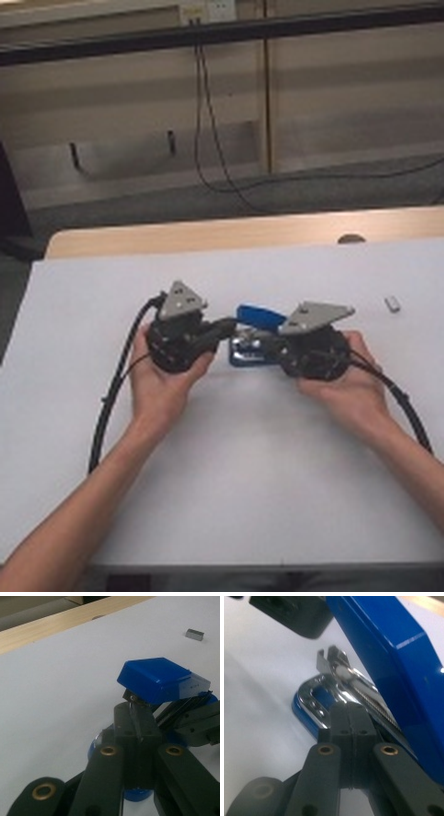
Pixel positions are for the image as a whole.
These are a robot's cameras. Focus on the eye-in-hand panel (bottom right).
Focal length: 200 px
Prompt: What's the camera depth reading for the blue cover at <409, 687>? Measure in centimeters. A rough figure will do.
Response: Maybe 8 cm.

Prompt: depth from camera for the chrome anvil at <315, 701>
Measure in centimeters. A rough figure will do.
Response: 13 cm, roughly.

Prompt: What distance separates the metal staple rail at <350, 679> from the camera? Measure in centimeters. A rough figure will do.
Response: Approximately 11 cm.

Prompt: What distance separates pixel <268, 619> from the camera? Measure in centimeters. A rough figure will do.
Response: It's about 22 cm away.

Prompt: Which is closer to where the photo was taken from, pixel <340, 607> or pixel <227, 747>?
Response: That would be pixel <340, 607>.

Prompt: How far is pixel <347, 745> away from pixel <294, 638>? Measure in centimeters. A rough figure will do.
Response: The distance is about 16 cm.

